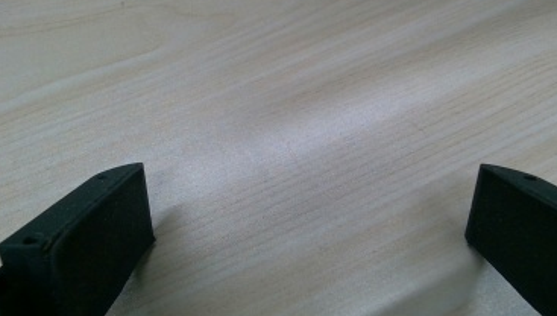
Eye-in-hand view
- Quick one: depth of the point at (116, 263)? Give it in m.
- About 0.072 m.
- Report the depth value at the point at (287, 216). Give it in m.
- It's 0.102 m away.
- Report the point-to-point distance between the point at (116, 263) and the point at (120, 60). Give it in m.
- That's roughly 0.088 m.
- Which one's nearer, the point at (330, 315) or the point at (337, 17)?
- The closer one is the point at (330, 315).
- the depth at the point at (114, 99)? Give it in m.
- The point at (114, 99) sits about 0.121 m away.
- Is it the point at (254, 307) or the point at (120, 60) that's closer to the camera?
- The point at (254, 307) is closest.
